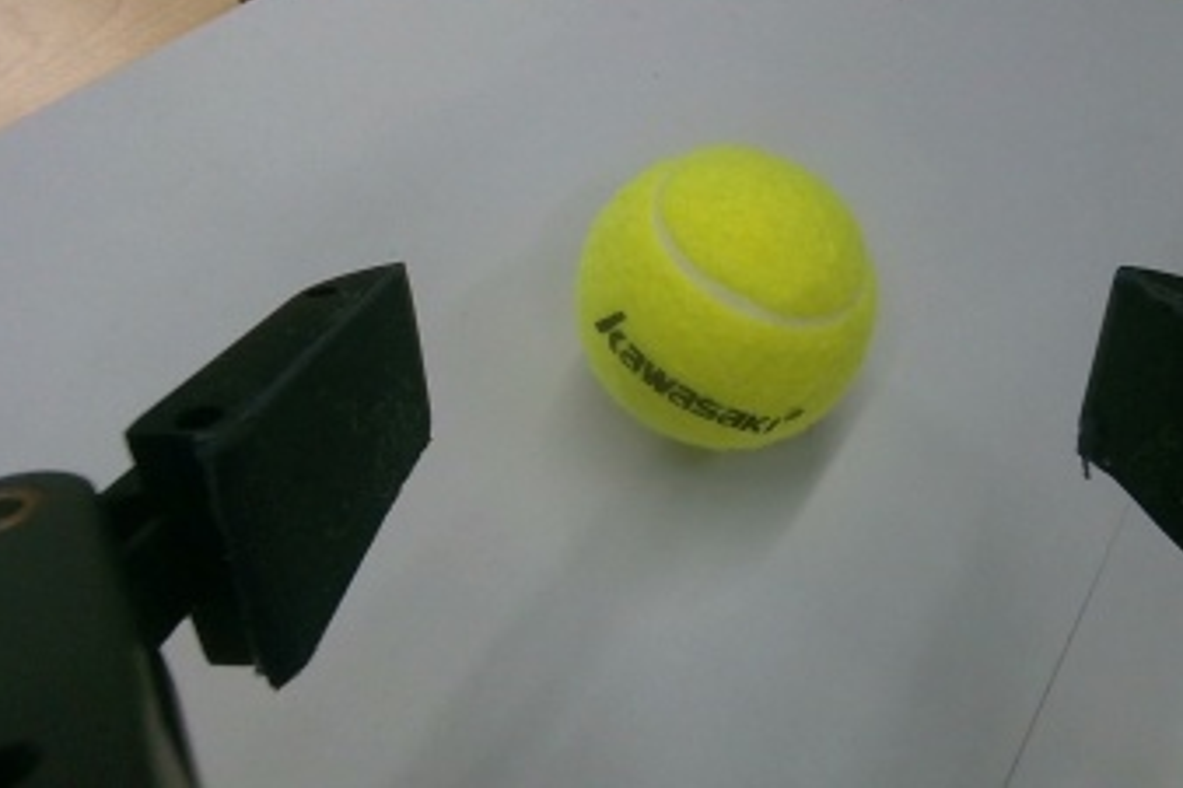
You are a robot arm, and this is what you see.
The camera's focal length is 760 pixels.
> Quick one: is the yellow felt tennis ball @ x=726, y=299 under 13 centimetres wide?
Yes
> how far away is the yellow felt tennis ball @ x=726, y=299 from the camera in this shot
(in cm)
Depth: 14 centimetres.
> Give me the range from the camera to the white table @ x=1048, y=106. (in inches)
Estimated at 11 inches.
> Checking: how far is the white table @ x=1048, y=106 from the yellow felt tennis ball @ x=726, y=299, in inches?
About 8 inches.
